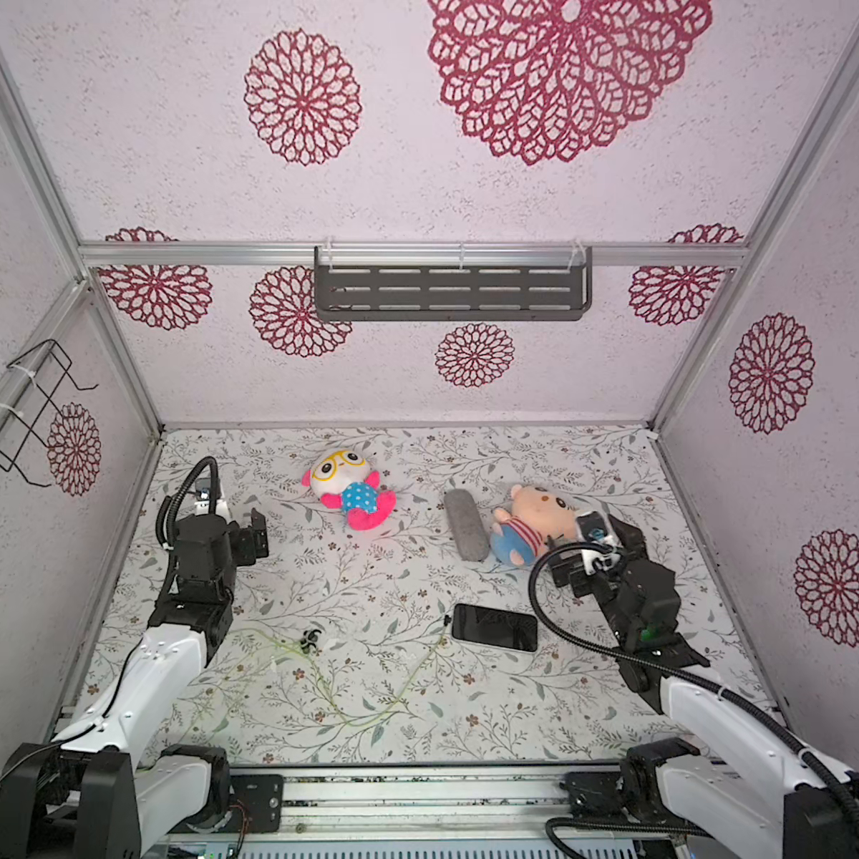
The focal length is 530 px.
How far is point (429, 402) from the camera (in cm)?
124.7
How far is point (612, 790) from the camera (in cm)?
76.0
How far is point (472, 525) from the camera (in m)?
1.022
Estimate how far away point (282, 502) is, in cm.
110.1
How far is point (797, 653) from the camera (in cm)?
87.5
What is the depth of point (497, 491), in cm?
111.9
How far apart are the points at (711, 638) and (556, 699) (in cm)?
30.5
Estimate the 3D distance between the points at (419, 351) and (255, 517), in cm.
54.6
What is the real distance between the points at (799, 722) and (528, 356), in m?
0.808
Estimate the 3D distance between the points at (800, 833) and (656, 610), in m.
0.233
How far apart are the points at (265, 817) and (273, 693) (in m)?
0.172
